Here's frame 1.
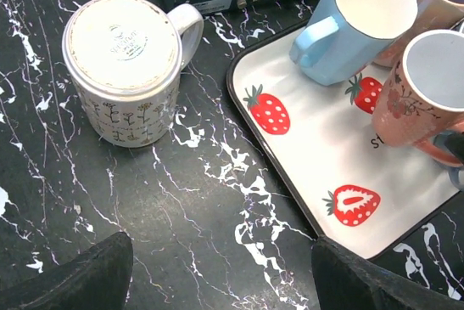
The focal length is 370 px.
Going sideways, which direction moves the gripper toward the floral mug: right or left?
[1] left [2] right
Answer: 2
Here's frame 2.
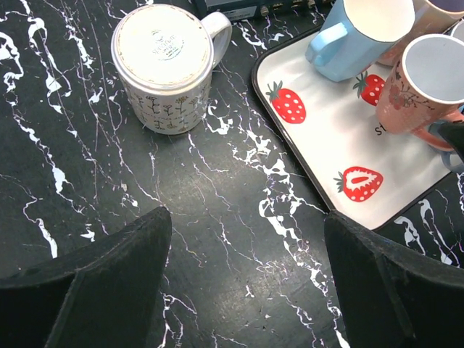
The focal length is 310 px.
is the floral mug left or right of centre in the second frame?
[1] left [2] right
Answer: 2
